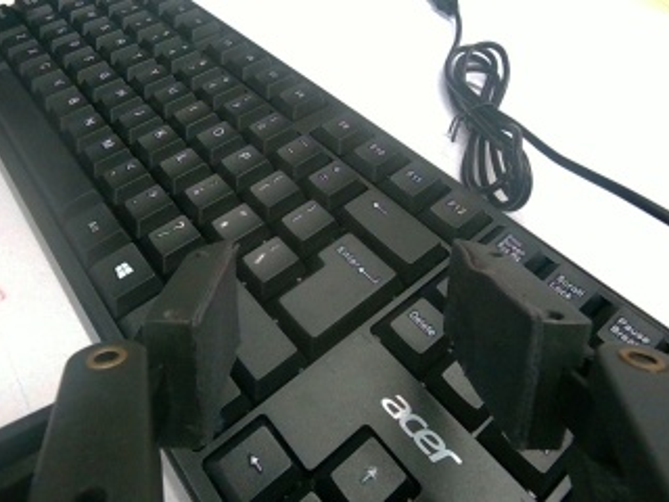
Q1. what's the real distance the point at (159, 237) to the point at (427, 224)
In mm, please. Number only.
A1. 89

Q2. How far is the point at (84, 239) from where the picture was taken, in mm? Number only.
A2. 147

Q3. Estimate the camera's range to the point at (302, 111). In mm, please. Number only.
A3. 188

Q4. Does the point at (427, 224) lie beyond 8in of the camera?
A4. Nope

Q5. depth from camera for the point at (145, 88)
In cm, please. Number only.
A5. 19.6

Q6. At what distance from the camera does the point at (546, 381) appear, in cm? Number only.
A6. 7.3

